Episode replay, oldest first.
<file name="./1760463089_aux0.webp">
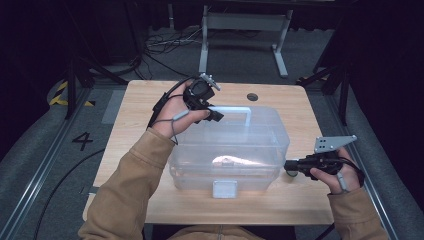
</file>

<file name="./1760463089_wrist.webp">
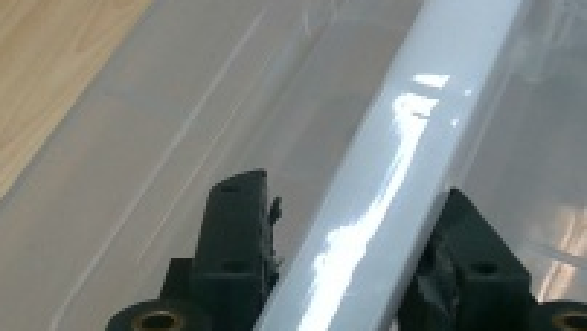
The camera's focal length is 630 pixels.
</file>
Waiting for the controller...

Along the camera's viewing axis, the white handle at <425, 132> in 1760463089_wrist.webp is 0.096m out.
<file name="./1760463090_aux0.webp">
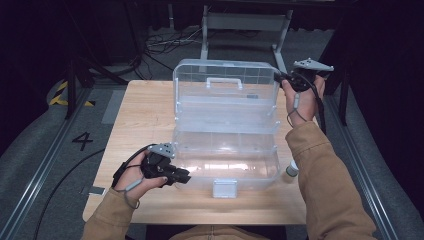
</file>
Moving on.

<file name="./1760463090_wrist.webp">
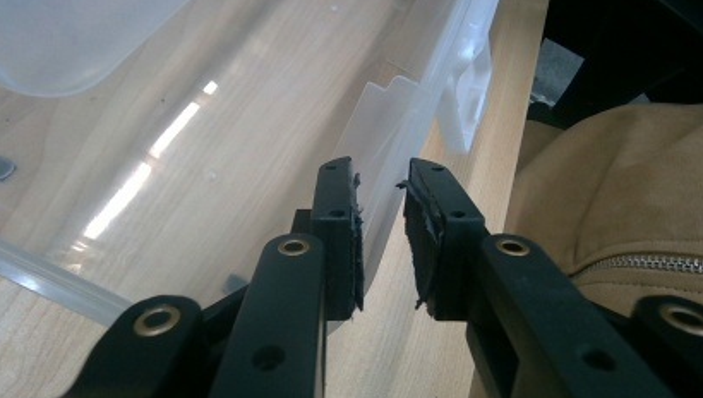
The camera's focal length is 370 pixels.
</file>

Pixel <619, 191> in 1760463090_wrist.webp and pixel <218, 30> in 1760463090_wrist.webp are 0.267m apart.
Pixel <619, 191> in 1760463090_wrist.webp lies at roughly 0.219m from the camera.
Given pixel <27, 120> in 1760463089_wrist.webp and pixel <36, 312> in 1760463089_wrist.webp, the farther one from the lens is pixel <27, 120> in 1760463089_wrist.webp.
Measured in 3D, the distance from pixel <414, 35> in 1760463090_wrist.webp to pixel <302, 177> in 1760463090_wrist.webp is 0.158m.
